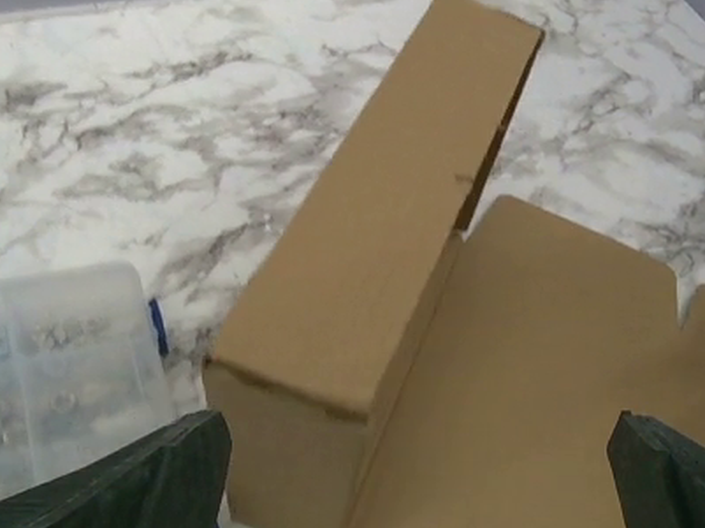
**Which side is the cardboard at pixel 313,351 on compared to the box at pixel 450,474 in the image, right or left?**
Left

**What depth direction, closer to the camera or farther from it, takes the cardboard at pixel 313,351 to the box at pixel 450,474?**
Farther

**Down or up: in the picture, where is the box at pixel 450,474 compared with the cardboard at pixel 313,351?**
Down

